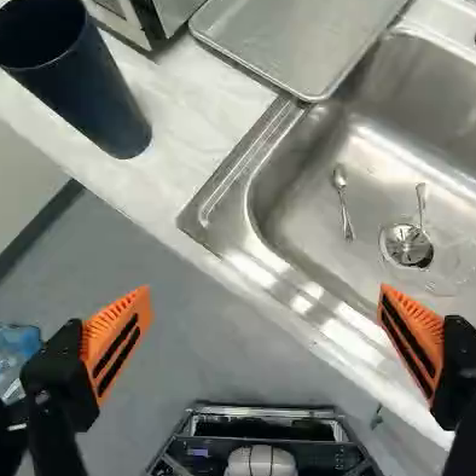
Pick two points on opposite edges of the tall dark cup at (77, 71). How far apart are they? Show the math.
Physical span ~ 7.8 cm
Endpoints: (50, 106), (103, 40)
Span in pixels = sqrt((103 - 50)**2 + (106 - 40)**2) = 85 px
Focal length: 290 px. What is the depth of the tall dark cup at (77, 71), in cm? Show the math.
Depth = focal length * physical span / span in pixels = 290 * 7.8 / 85 = 26.6 cm
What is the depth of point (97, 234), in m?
1.26
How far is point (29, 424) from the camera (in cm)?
9.4
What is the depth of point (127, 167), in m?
0.39
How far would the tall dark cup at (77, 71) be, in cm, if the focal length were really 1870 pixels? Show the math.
Depth = focal length * physical span / span in pixels = 1870 * 7.8 / 85 = 171.6 cm
